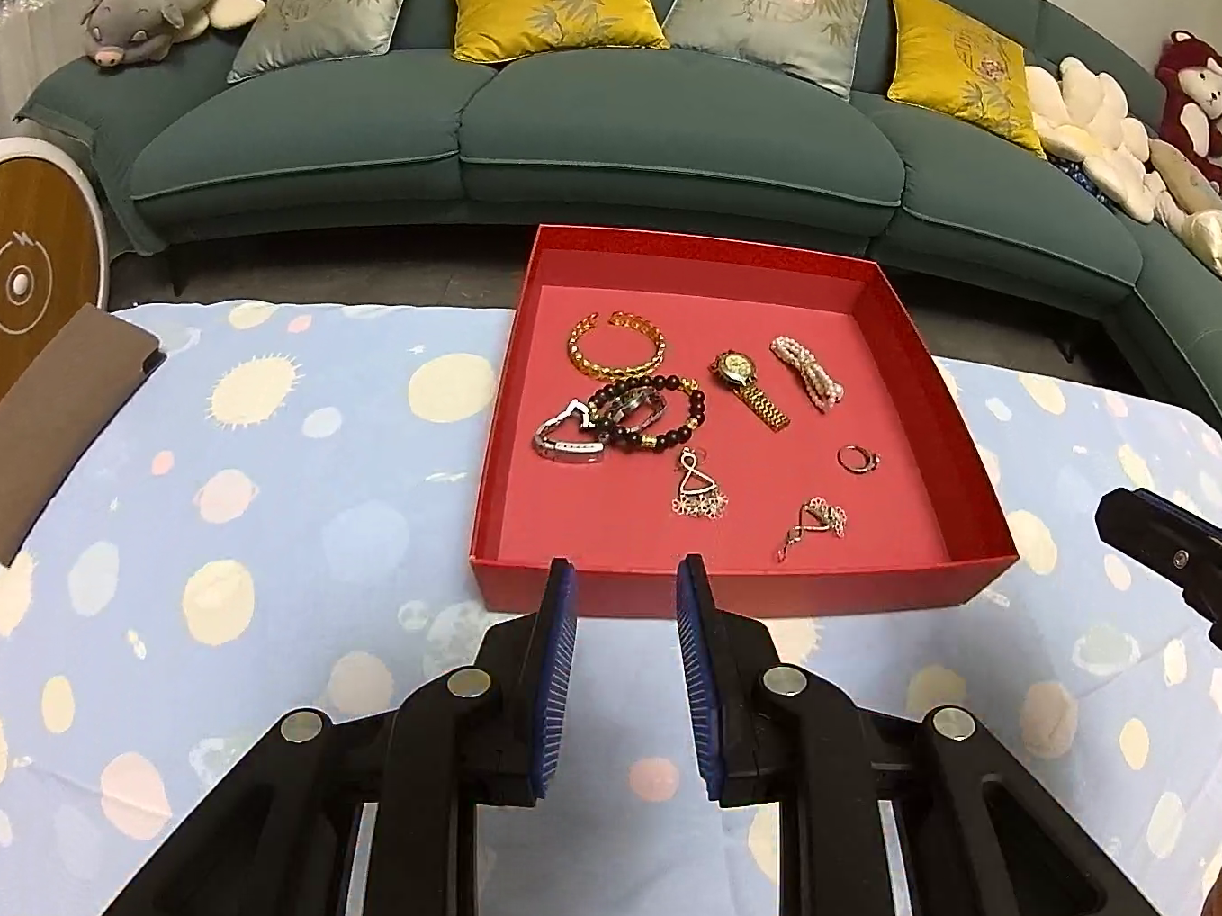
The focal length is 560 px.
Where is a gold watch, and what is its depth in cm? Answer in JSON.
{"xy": [749, 389], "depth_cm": 32.4}
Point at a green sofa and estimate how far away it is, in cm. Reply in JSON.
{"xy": [536, 132], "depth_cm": 71.2}
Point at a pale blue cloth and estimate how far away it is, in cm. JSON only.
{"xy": [266, 554], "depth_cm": 22.7}
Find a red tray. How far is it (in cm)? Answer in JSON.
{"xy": [743, 581], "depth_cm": 20.2}
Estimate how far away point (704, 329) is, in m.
0.361
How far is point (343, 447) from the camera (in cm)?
27.4
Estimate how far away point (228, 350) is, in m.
0.312
